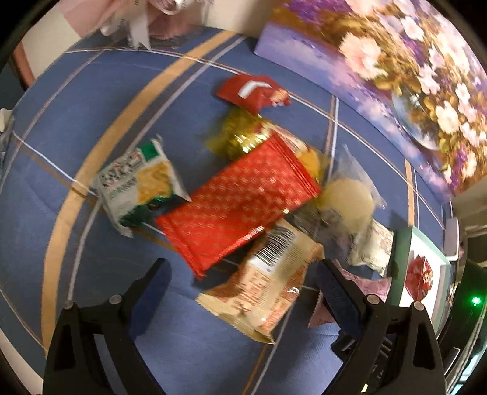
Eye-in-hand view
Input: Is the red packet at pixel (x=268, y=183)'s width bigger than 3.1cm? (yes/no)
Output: Yes.
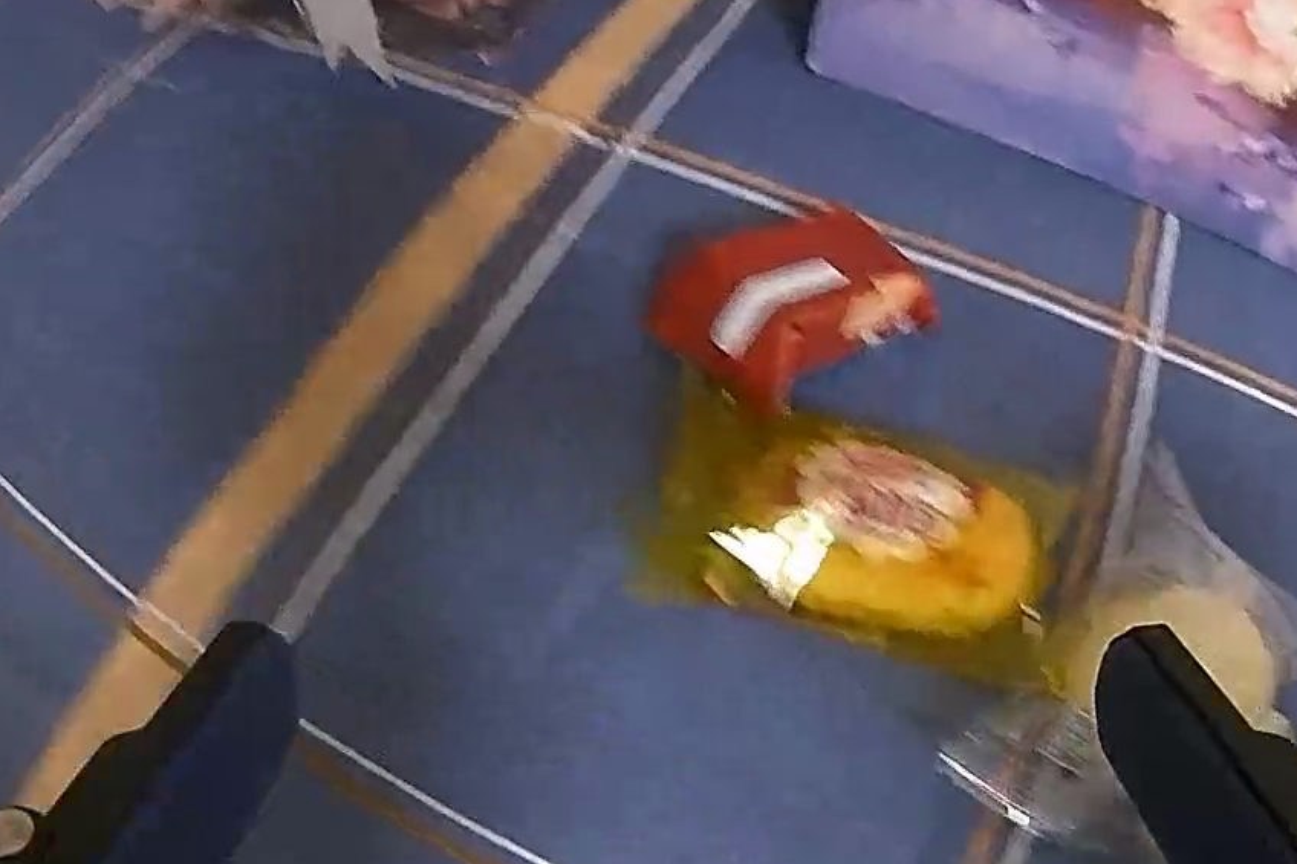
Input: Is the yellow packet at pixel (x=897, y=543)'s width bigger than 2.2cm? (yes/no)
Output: Yes.
